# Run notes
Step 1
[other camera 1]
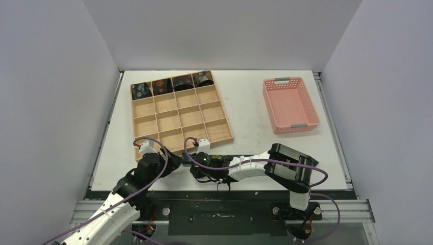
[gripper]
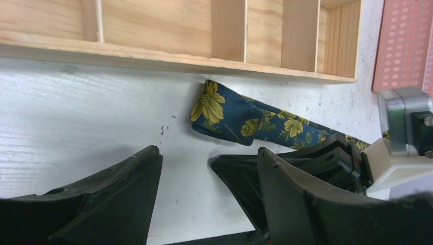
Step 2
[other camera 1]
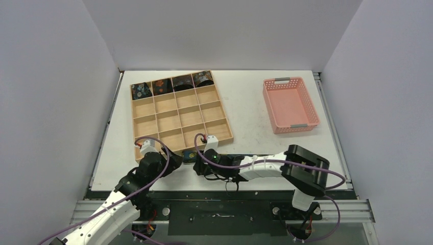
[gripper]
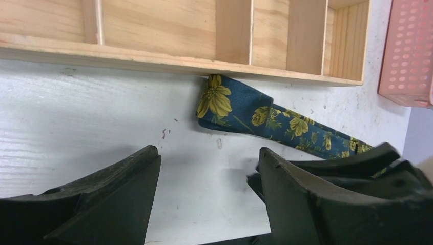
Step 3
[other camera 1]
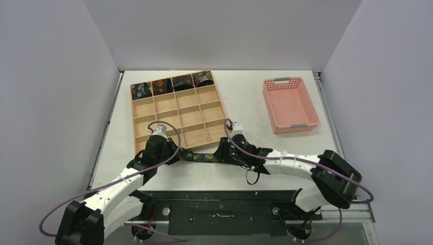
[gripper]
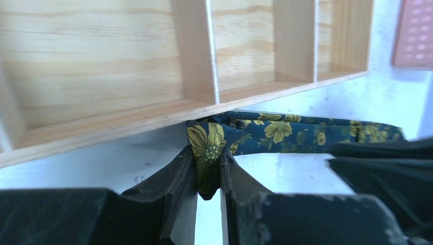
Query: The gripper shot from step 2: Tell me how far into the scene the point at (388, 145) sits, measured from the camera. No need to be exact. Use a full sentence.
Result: The distance from the camera to the point at (388, 145) comes out to 188 millimetres.
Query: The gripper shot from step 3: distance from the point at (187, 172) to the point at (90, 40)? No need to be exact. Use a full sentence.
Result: The direct distance between the point at (187, 172) and the point at (90, 40) works out to 108 millimetres.
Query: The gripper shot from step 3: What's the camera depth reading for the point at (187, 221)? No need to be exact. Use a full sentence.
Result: The distance between the lens and the point at (187, 221) is 87 millimetres.
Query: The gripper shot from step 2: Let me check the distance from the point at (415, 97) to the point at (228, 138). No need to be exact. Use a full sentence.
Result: The straight-line distance between the point at (415, 97) and the point at (228, 138) is 425 millimetres.
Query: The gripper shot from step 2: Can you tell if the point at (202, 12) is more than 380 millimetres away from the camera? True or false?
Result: False
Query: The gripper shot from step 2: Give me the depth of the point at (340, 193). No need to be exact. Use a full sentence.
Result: The estimated depth of the point at (340, 193) from the camera is 72 millimetres.
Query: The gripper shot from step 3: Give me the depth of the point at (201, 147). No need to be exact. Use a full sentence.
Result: The estimated depth of the point at (201, 147) from the camera is 130 millimetres.
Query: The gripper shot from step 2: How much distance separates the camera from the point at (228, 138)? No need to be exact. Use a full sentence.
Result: From the lens, the point at (228, 138) is about 238 millimetres away.
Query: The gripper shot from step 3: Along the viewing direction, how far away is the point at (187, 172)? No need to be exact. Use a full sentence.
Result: Judging by eye, the point at (187, 172) is 99 millimetres from the camera.
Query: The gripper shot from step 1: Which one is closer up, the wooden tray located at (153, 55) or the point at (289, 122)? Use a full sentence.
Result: Between the point at (289, 122) and the wooden tray located at (153, 55), the nearer to the camera turns out to be the wooden tray located at (153, 55).
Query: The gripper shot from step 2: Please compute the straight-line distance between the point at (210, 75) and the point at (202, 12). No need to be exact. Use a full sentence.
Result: The point at (210, 75) and the point at (202, 12) sit about 61 millimetres from each other.
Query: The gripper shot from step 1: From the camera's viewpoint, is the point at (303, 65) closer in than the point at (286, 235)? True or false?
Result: False
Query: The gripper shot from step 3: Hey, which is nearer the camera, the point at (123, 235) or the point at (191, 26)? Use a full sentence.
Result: Of the point at (123, 235) and the point at (191, 26), the camera is closer to the point at (123, 235).
